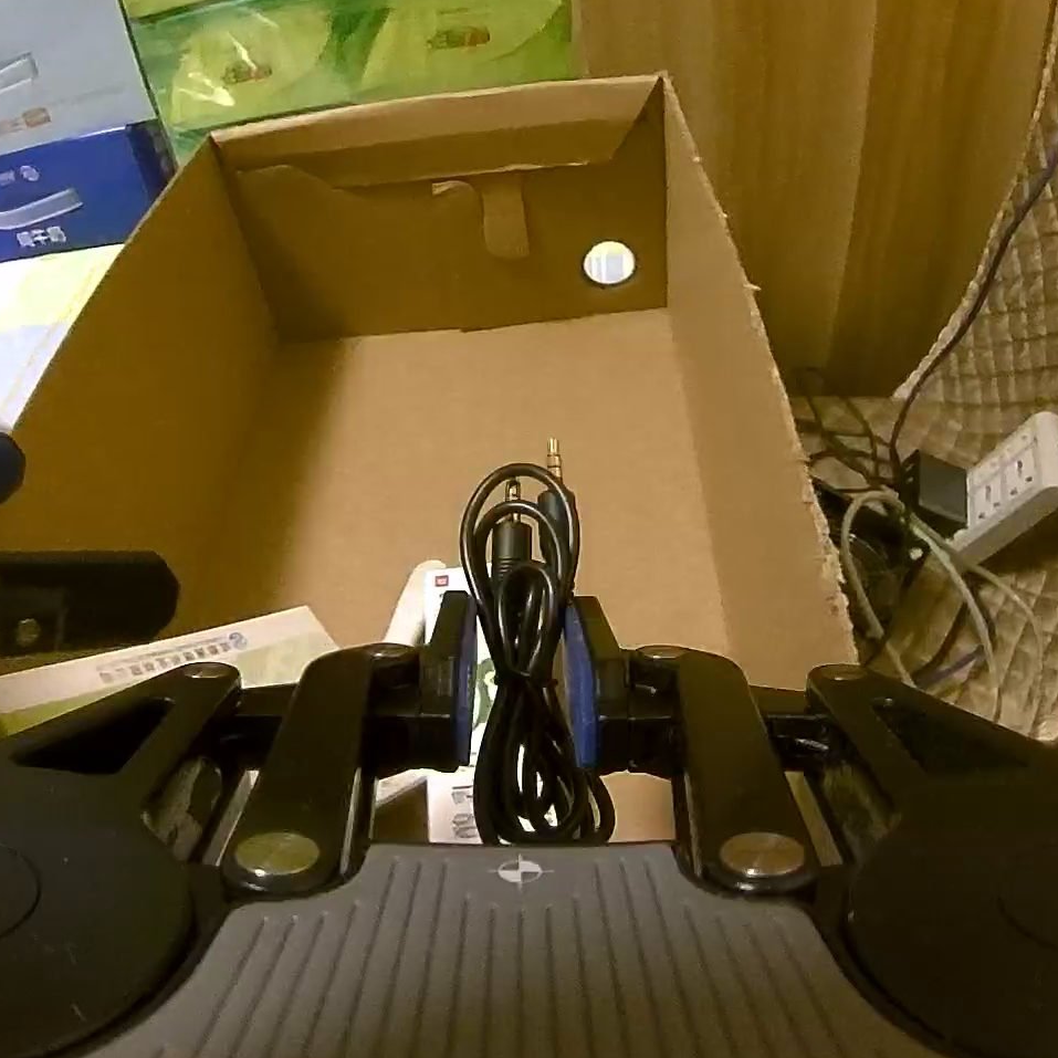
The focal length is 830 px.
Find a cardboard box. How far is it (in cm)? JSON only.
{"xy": [352, 314], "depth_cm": 42.7}
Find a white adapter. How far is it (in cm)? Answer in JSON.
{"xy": [1027, 473], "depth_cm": 56.5}
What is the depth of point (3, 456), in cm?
18.7
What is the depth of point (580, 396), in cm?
38.9
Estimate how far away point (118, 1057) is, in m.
0.033
